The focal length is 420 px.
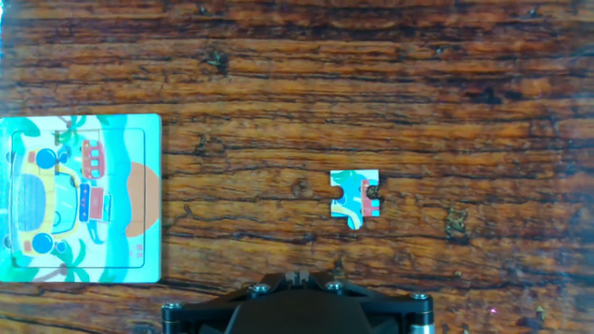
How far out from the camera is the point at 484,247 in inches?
14.01

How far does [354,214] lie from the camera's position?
36.1cm

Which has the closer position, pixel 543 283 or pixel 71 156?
pixel 543 283

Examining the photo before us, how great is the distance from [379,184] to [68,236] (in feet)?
0.92

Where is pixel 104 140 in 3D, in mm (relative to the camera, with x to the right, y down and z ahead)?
(-175, -29, 375)

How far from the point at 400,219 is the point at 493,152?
9.7cm

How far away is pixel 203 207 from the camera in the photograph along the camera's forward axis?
37.3 cm

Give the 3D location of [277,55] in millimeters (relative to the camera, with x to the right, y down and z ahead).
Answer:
(-20, -105, 372)

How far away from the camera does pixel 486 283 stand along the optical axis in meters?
0.35

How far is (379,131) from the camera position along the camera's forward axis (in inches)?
14.37

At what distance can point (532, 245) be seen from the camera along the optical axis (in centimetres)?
35.4

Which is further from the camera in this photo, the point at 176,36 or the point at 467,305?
the point at 176,36

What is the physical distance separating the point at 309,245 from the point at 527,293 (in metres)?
0.19

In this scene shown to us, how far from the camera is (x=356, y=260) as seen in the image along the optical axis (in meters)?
0.36

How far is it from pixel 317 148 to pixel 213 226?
4.56 inches

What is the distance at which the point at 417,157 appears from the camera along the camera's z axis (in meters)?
0.36

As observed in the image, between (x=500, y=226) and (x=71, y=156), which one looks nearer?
(x=500, y=226)

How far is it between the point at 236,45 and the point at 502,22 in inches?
9.12

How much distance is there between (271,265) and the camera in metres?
0.37

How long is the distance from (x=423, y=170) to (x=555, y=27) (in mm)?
165

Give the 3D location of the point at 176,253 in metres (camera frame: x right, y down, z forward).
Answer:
(-0.110, 0.072, 0.372)
